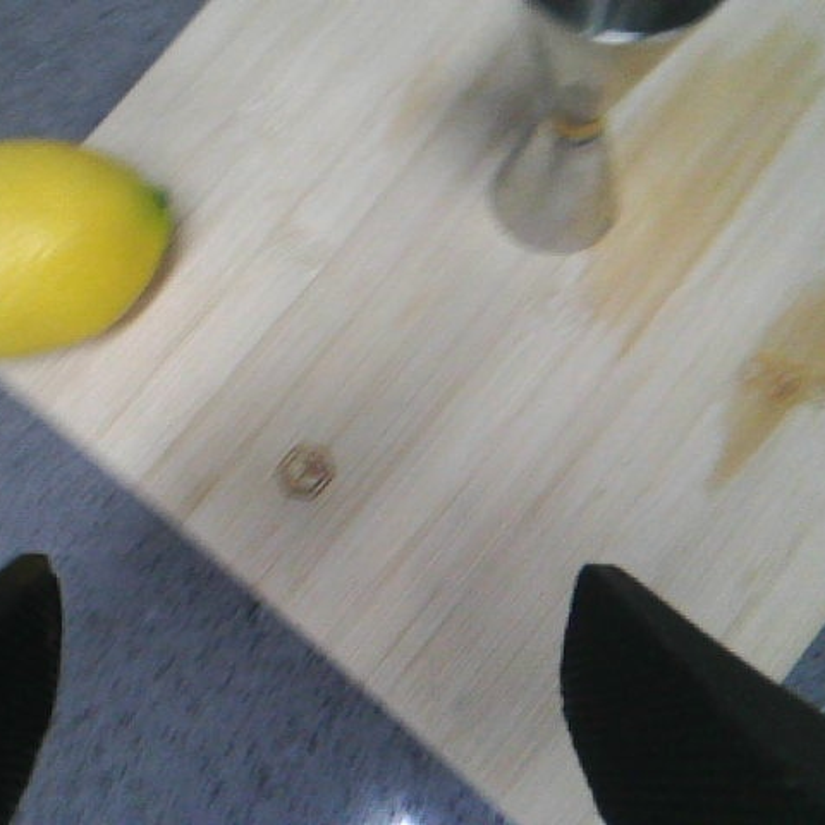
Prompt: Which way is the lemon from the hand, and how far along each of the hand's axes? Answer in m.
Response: 0.080 m left, 0.024 m up and 0.132 m forward

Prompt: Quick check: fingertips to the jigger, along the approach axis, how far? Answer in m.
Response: 0.098 m

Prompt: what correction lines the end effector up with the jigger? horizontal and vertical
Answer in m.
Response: 0.062 m right and 0.074 m up

